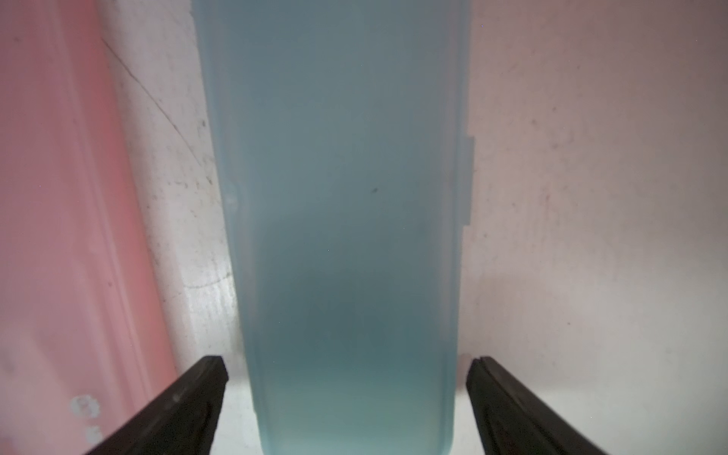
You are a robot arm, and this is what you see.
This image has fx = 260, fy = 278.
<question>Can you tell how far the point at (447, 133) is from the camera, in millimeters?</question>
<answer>The camera is 92 mm from the point at (447, 133).</answer>
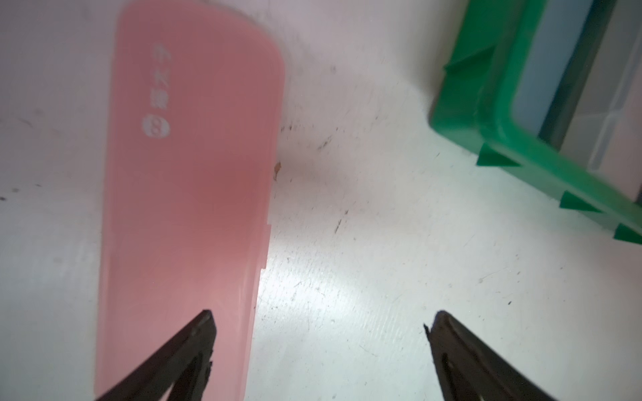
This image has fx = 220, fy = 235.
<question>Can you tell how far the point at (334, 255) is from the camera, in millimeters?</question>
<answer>The camera is 162 mm from the point at (334, 255).</answer>
